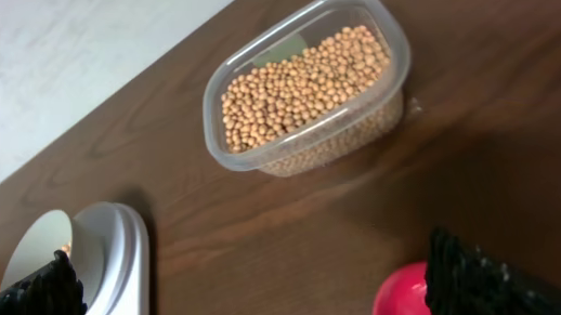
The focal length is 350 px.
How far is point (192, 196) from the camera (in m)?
0.38
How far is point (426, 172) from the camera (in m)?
0.25
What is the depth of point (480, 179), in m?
0.22
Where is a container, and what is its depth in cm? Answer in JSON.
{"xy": [283, 155], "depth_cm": 24.5}
